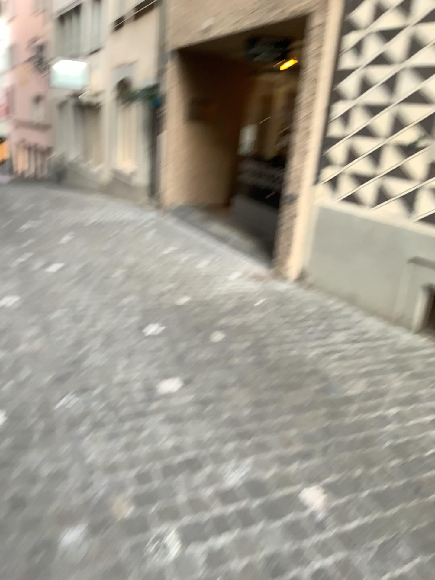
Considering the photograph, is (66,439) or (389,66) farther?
(389,66)

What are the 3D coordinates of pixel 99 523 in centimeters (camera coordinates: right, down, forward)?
(-42, 84, 172)

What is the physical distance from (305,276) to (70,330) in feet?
7.52

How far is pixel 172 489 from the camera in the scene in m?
1.90

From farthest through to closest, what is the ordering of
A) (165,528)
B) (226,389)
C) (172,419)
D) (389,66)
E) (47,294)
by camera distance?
1. (47,294)
2. (389,66)
3. (226,389)
4. (172,419)
5. (165,528)

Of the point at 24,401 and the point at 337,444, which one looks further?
the point at 24,401

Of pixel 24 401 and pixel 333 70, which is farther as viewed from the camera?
pixel 333 70

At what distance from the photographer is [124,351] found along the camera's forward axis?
9.96ft

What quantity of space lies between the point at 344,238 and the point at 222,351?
1.66 metres

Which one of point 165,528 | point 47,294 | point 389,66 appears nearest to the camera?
point 165,528

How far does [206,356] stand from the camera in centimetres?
305

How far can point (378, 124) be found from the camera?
3.72 metres

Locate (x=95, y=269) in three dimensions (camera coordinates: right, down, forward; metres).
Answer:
(-1.20, -0.18, 4.73)

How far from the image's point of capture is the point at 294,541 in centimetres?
169

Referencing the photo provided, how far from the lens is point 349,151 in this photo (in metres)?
4.00

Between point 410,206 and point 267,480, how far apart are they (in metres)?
2.37

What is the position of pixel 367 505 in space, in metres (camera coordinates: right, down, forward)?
(0.58, 0.84, 1.88)

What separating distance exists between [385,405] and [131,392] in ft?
4.46

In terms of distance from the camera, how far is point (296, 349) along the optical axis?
325 centimetres

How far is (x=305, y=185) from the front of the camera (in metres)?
4.41

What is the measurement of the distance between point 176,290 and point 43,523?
8.92 feet

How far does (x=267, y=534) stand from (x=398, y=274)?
2.45 m

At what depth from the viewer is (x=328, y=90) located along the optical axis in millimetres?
4125
